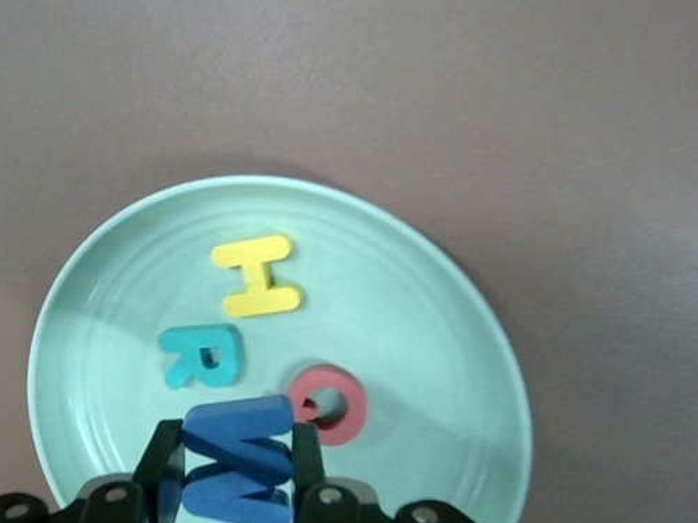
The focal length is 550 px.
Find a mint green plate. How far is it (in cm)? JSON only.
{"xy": [388, 313], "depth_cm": 21.0}
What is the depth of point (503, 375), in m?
0.19
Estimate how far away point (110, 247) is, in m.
0.22
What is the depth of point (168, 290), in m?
0.23
